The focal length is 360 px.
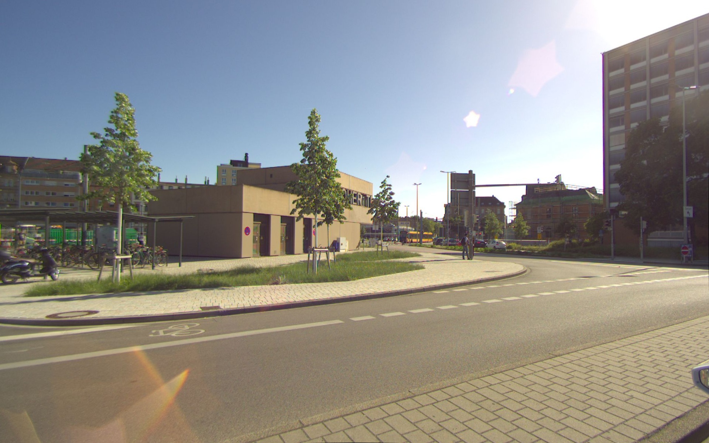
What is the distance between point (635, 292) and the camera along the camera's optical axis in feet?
29.4

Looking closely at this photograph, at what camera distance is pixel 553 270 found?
1536 centimetres

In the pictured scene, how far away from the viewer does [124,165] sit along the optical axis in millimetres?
11218

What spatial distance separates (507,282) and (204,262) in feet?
50.7

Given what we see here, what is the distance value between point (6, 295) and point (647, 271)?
71.8ft

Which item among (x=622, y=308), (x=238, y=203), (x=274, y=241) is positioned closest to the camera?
(x=622, y=308)

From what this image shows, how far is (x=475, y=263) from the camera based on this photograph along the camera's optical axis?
18760 mm

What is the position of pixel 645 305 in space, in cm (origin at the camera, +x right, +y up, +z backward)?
(587, -158, -740)

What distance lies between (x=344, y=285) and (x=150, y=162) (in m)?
7.25

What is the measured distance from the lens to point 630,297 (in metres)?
8.30

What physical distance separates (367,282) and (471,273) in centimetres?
442

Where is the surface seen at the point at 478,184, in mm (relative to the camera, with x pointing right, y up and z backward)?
(8795, 2796, -26348)

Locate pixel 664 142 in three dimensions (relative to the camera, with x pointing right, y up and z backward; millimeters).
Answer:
(35950, 9200, -42484)

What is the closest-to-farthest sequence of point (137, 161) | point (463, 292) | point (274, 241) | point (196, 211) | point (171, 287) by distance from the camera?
point (463, 292)
point (171, 287)
point (137, 161)
point (196, 211)
point (274, 241)

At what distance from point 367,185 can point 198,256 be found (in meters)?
23.5

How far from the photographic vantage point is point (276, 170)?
1308 inches

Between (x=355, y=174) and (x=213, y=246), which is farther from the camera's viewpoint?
(x=355, y=174)

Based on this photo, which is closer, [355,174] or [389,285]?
[389,285]

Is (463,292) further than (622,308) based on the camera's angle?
Yes

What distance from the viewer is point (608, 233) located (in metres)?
61.7

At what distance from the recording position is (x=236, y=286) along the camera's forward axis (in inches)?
403

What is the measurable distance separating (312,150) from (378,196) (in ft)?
42.8

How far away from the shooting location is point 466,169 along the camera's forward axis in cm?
2627
